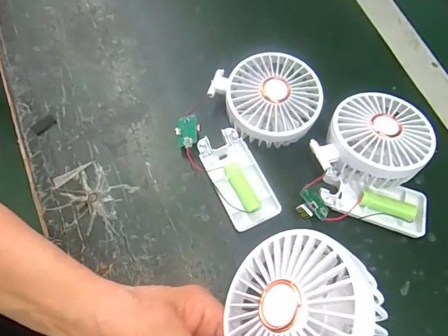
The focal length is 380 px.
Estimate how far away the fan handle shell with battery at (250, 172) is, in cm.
34.7
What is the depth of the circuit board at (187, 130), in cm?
35.2
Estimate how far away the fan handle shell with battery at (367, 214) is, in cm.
34.5
